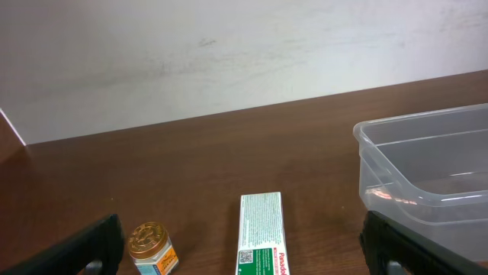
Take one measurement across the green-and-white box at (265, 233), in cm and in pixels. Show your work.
Actual size ≈ 4.8 cm
Edge pixels: (239, 233), (284, 233)
Apparent size = 284 - 239 = 45 px
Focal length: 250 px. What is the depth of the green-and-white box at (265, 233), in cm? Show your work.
Depth = focal length · actual size / apparent size = 250 · 4.8 / 45 = 26.7 cm
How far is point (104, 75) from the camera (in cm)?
57.3
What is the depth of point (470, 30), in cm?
57.3
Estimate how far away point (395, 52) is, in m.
0.586
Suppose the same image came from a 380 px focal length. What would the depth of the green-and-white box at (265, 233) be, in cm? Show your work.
Depth = focal length · actual size / apparent size = 380 · 4.8 / 45 = 40.5 cm
